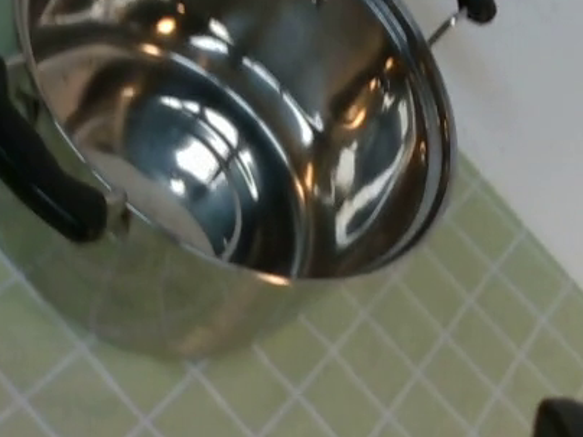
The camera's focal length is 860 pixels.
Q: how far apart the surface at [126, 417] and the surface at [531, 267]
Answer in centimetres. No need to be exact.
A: 35 centimetres
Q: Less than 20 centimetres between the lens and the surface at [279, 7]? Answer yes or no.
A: No
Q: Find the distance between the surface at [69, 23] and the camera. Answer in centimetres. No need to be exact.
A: 47 centimetres
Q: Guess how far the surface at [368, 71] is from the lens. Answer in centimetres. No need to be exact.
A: 51 centimetres
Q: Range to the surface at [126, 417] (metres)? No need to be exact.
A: 0.43 metres
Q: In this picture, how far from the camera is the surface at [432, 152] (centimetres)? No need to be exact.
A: 47 centimetres
